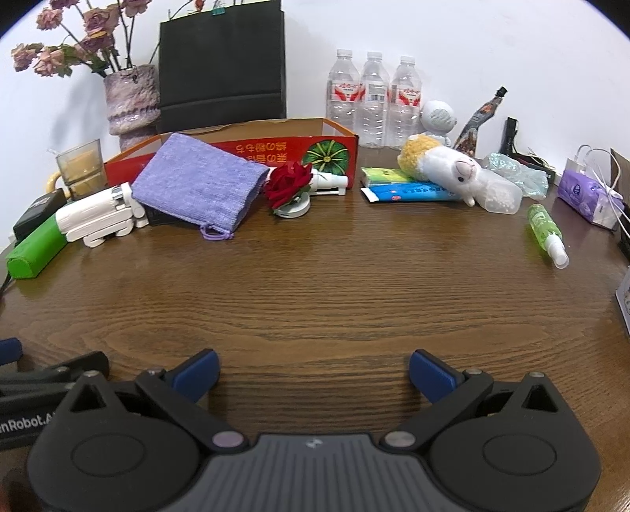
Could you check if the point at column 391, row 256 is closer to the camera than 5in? no
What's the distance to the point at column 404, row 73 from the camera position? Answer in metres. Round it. 0.49m
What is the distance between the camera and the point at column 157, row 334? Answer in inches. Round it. 7in
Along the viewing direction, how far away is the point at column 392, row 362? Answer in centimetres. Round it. 16cm
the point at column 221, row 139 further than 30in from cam no
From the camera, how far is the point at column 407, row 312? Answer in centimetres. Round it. 19cm
